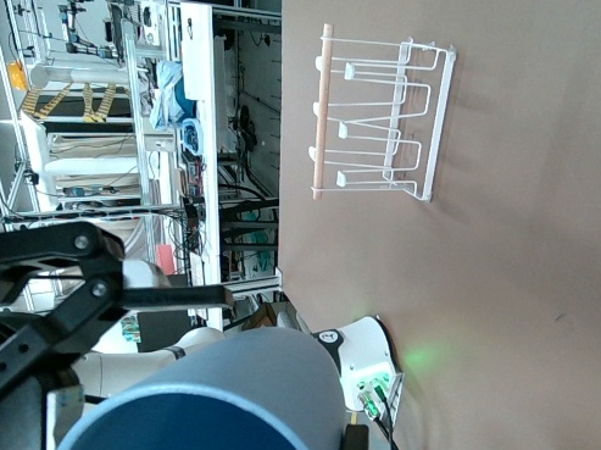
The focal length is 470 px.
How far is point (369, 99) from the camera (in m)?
0.934
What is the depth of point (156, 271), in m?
0.235
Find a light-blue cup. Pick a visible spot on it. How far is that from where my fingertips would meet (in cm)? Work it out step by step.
Where the fingertips would meet: at (340, 449), depth ≈ 16.4 cm
Light-blue cup: at (228, 421), depth ≈ 20.3 cm
Ahead = object depth - fingertip depth = 20.3 - 16.4 = 3.9 cm
Right of the fingertips ≈ -5.1 cm
Down from the fingertips ≈ 0.2 cm
Distance = sqrt(ahead^2 + right^2 + down^2) = sqrt(3.9^2 + (-5.1)^2 + 0.2^2) = 6.4 cm
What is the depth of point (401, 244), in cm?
91.0
